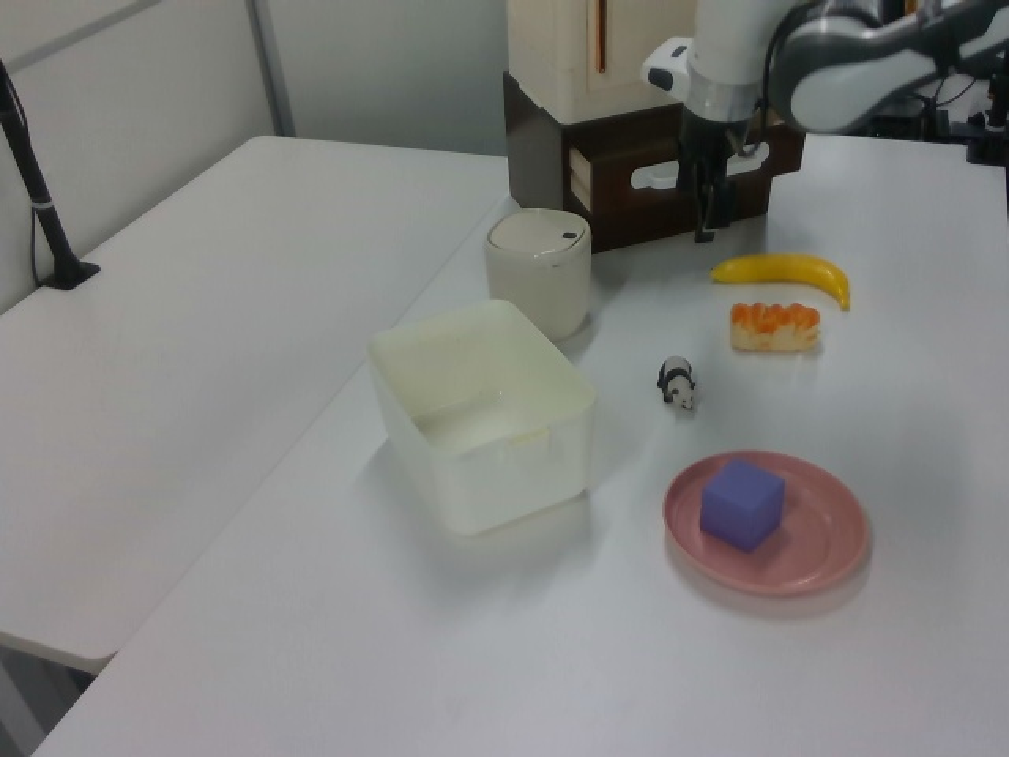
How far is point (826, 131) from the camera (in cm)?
89.4
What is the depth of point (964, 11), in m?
0.802
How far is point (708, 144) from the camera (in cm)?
104.4
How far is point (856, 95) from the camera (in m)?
0.858
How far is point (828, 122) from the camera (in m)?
0.881
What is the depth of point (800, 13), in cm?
90.4
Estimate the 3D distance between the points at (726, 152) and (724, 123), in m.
0.030
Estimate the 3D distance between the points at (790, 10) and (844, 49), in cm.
10.5
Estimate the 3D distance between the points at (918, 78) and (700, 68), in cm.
21.6
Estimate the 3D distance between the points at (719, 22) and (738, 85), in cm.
7.3
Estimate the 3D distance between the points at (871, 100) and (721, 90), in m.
0.164
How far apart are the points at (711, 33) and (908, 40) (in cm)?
19.0
